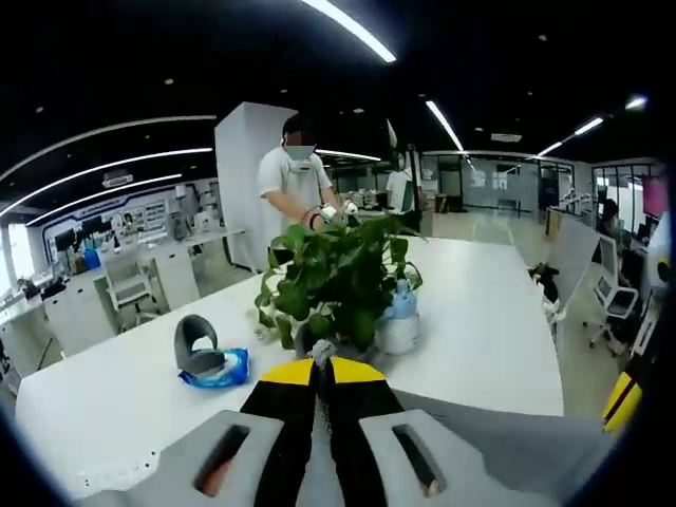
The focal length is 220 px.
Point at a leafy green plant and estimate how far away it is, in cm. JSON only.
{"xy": [336, 287], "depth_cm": 40.3}
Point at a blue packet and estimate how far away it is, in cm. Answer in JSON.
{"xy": [233, 375], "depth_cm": 38.9}
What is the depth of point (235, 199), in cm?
299.8
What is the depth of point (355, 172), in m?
5.059
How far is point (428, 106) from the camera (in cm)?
306.0
